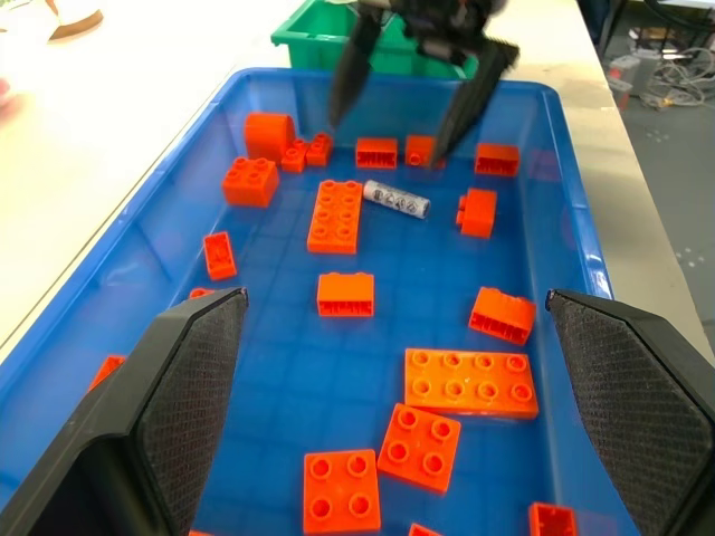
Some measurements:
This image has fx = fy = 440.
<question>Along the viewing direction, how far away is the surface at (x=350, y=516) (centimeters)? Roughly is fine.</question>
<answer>approx. 17 centimeters</answer>
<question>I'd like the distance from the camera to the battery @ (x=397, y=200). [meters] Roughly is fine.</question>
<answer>approx. 0.29 meters</answer>
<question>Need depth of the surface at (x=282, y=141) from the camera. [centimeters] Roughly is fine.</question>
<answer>approx. 33 centimeters</answer>
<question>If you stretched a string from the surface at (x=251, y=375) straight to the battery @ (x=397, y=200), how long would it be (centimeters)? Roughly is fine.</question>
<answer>approx. 15 centimeters</answer>
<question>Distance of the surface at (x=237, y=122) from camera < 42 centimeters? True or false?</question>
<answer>true</answer>
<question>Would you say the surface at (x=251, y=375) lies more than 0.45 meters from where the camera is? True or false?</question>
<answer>false</answer>
